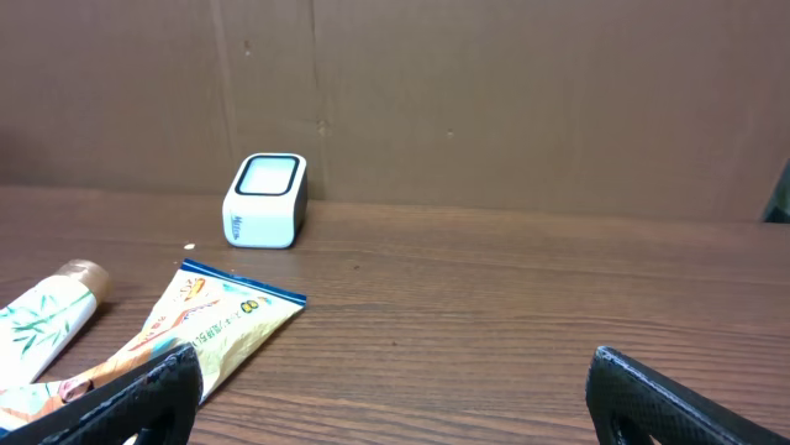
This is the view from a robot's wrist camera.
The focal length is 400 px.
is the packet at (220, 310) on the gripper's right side No
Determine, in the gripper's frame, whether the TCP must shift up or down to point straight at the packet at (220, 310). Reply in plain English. To aim directly at the packet at (220, 310), the end effector must shift, in its own frame, down.
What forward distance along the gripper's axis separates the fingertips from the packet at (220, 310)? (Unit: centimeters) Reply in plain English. Along where the gripper points, the separation between its tips and the packet at (220, 310) is 19.0 cm.
